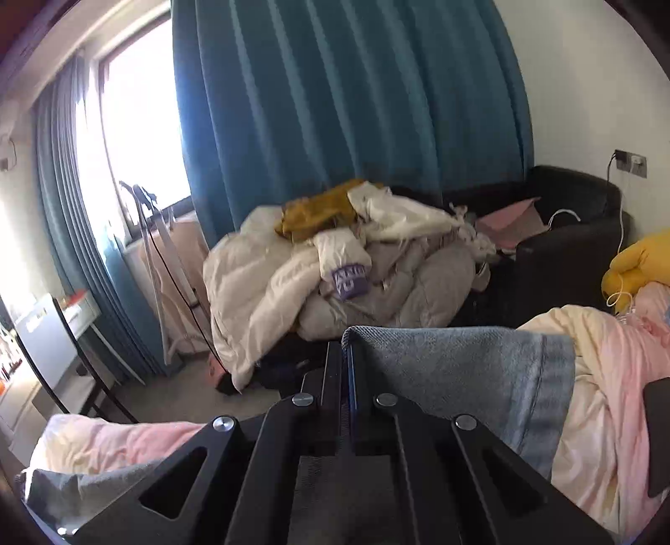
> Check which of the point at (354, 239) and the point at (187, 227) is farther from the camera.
point at (187, 227)
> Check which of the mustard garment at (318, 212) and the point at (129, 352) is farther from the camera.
point at (129, 352)
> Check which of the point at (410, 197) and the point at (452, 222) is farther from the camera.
point at (410, 197)
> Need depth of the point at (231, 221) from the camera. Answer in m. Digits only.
1.039
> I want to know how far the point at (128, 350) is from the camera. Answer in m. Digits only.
1.194
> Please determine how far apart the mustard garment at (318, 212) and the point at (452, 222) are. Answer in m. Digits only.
0.384
